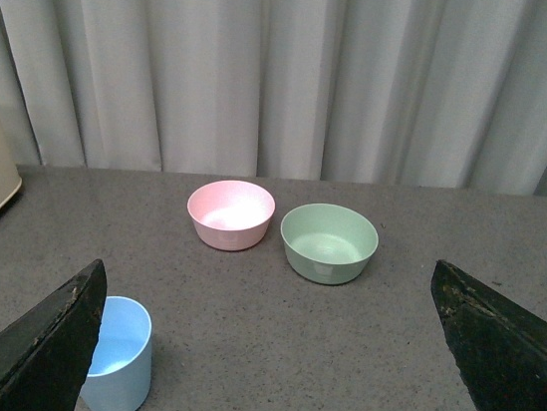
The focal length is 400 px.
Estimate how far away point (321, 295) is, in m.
0.459
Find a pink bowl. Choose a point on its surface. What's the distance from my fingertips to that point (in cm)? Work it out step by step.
Where the fingertips would meet: at (259, 270), depth ≈ 10.0 cm
Pink bowl: at (231, 211), depth ≈ 59.6 cm
Ahead = object depth - fingertip depth = 59.6 - 10.0 = 49.6 cm
Right of the fingertips ≈ -0.4 cm
Down from the fingertips ≈ 2.3 cm
Straight-line distance = sqrt(ahead^2 + right^2 + down^2) = sqrt(49.6^2 + (-0.4)^2 + 2.3^2) = 49.7 cm
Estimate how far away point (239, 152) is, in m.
0.682
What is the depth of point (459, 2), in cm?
56.4
